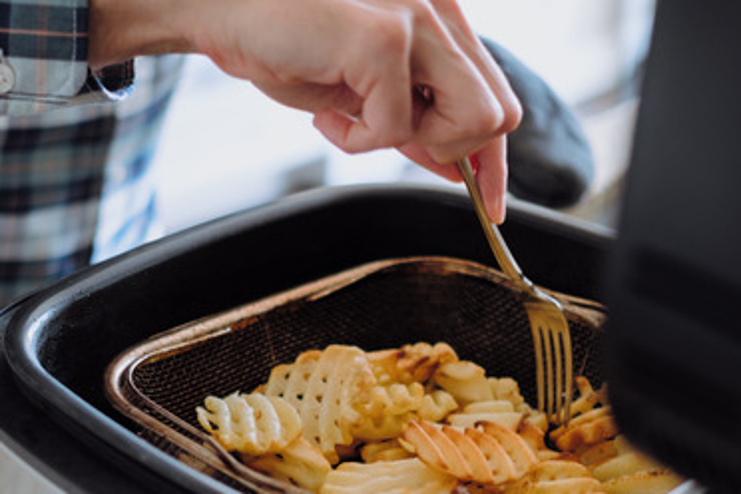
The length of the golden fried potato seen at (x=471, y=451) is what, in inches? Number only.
2.3
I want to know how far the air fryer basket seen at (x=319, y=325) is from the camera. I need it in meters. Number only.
1.002
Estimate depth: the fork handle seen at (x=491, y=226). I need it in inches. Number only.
37.4
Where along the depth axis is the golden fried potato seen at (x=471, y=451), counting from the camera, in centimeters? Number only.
87.8
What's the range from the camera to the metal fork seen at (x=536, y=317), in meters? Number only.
0.964
